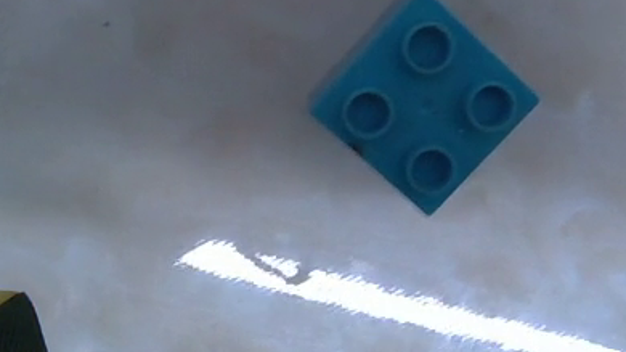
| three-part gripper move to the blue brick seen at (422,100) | 1.4 cm to the right, then 2.0 cm up, then 3.7 cm forward |
